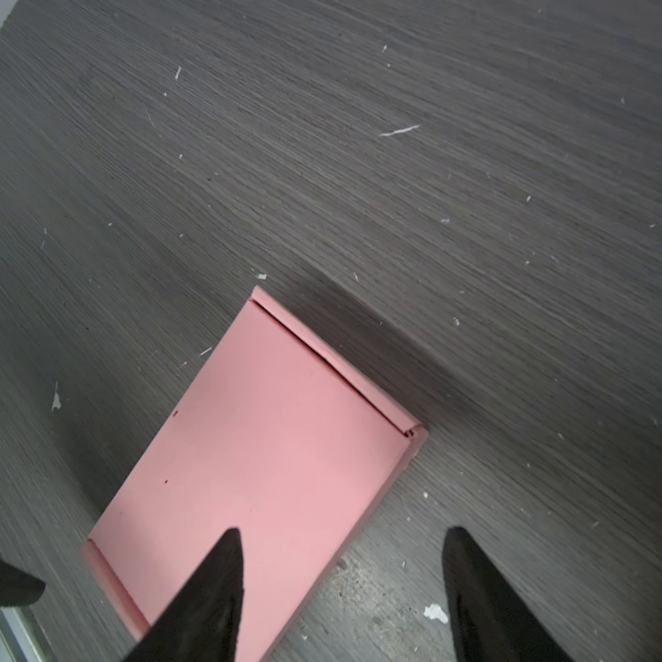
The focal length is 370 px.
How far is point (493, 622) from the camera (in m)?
0.064
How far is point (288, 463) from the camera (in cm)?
16.6
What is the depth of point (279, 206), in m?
0.238
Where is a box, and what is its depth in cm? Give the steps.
Location: (263, 458)
Edges: (158, 432), (334, 563)
Size in the image = √((334 − 158)² + (563 − 432)²) = 219 px
True size ≈ 10.5 cm
Distance from the camera = focal length × true size ÷ size in the image = 370 × 10.5 ÷ 219 = 17.7 cm
